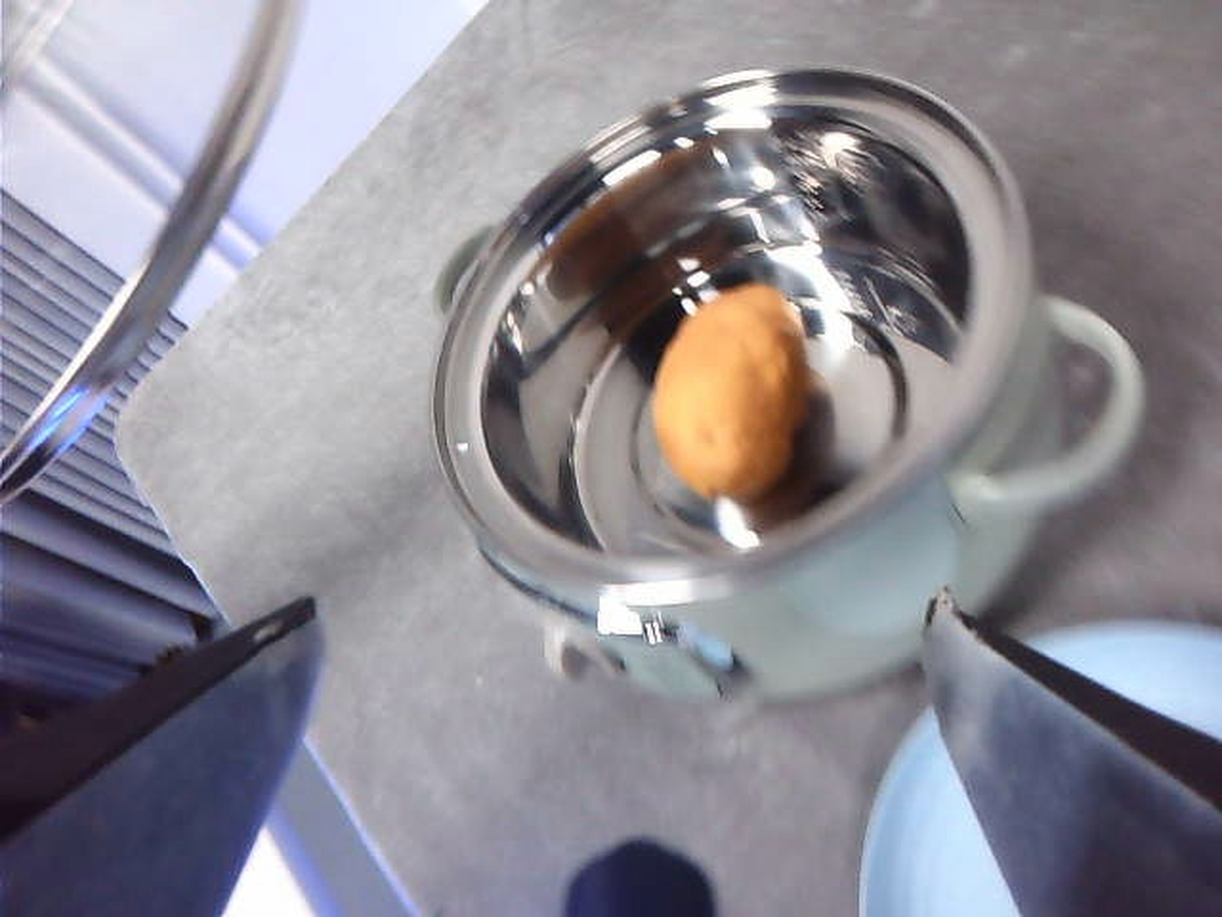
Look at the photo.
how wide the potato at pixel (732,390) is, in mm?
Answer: 66 millimetres
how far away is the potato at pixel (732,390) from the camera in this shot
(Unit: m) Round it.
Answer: 0.34 metres
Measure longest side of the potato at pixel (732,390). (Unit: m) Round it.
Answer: 0.09 metres
